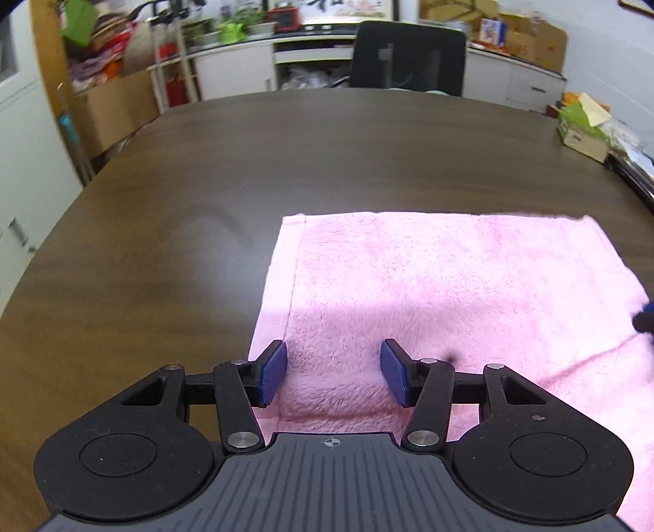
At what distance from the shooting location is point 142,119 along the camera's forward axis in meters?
1.26

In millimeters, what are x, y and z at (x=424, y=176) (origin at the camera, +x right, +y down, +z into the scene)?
(91, -103, 288)

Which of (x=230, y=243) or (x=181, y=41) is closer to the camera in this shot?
(x=230, y=243)

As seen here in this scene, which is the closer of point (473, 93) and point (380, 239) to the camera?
point (380, 239)

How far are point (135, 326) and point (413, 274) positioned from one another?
0.19m

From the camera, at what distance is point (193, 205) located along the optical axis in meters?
0.26

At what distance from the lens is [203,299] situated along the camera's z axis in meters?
0.19

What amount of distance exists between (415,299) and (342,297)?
4.5 centimetres

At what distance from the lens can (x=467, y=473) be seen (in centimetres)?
4.9

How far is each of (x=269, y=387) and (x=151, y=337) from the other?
11.5 centimetres

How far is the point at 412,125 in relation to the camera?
0.38m

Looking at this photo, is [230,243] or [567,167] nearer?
[230,243]

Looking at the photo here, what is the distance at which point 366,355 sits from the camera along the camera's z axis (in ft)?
0.52

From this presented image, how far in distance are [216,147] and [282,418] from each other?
0.34m

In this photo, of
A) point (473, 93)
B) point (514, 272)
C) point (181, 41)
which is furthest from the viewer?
point (473, 93)

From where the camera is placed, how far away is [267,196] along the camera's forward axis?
0.874ft

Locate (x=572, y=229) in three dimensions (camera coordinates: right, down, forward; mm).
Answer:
(238, -48, 234)

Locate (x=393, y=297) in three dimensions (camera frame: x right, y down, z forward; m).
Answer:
(0.036, 0.012, 0.185)

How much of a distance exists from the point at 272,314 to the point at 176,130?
42.1 cm

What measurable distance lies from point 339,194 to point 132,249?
7.60 inches

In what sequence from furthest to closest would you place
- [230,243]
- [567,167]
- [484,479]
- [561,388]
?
1. [567,167]
2. [230,243]
3. [561,388]
4. [484,479]

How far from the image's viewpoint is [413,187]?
27.4 centimetres

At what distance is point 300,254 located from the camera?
212mm
